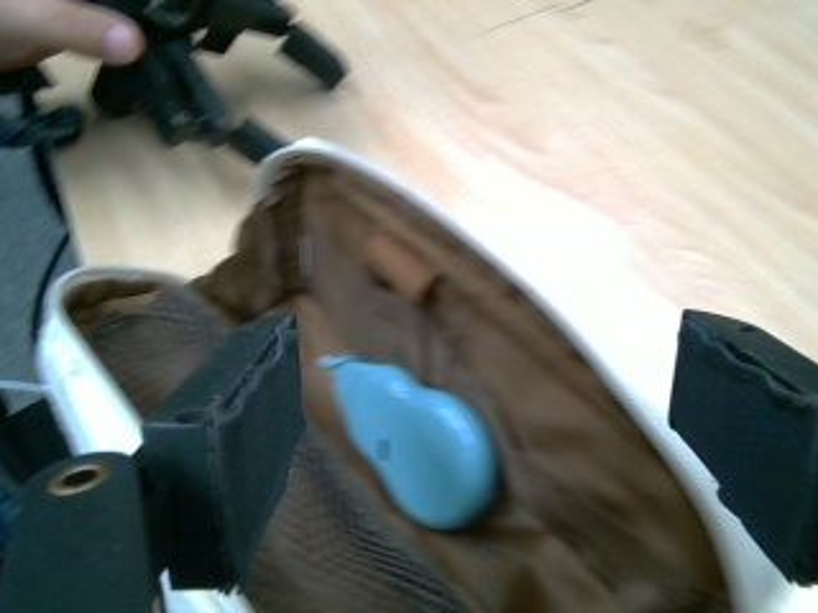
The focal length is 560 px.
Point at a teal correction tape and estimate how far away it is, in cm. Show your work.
Position in the image: (417, 432)
Edge pixels: (367, 360), (477, 517)
Apparent size = √((477 - 367)² + (517 - 360)²) = 192 px
True size ≈ 7.3 cm
Depth = focal length · true size / apparent size = 560 · 7.3 / 192 = 21.3 cm
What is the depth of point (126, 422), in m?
0.147
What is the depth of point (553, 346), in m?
0.150
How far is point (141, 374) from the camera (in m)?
0.181
